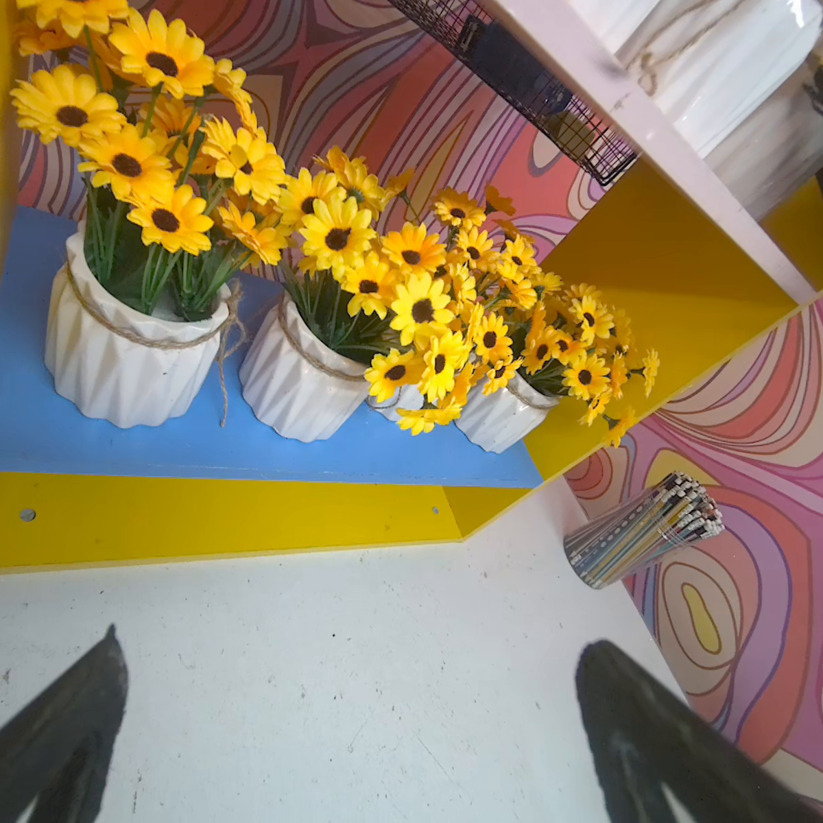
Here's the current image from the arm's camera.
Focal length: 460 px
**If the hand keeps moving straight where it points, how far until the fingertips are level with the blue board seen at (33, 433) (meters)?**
0.148 meters.

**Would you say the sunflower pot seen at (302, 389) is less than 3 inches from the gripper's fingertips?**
No.

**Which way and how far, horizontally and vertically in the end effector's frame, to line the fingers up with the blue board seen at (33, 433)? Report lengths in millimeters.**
167 millimeters to the left / 34 millimeters down.

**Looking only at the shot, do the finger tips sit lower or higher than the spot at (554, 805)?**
Higher.

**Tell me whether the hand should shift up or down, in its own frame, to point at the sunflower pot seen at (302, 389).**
Down.

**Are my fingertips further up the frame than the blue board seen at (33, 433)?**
No.

